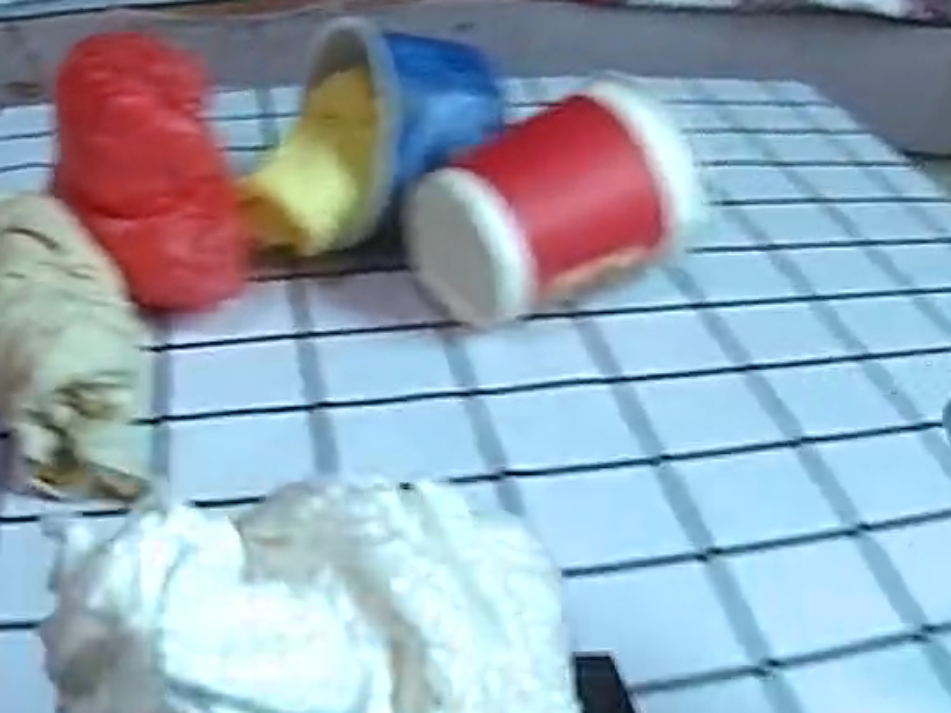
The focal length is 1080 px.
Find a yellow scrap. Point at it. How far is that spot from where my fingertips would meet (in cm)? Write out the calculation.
Where the fingertips would meet: at (360, 694), depth ≈ 13.1 cm
Yellow scrap: at (316, 194), depth ≈ 34.7 cm
Forward = object depth − fingertip depth = 34.7 − 13.1 = 21.6 cm
Right of the fingertips ≈ -1.5 cm
Down from the fingertips ≈ -10.6 cm
Total distance = √(forward² + right² + down²) = √(21.6² + (-1.5)² + (-10.6)²) = 24.1 cm
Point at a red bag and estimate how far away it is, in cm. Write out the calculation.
Location: (140, 185)
Opposite edges: (98, 35), (185, 314)
Span in the image = √((185 − 98)² + (314 − 35)²) = 292 px
Real span ≈ 9.3 cm
Depth = focal length × real span ÷ span in the image = 1080 × 9.3 ÷ 292 = 34.4 cm
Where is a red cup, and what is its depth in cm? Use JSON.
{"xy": [562, 220], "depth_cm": 32.0}
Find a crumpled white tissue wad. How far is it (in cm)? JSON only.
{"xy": [324, 696], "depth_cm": 8.9}
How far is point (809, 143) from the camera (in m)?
0.482
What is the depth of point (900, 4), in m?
0.603
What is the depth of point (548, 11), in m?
0.581
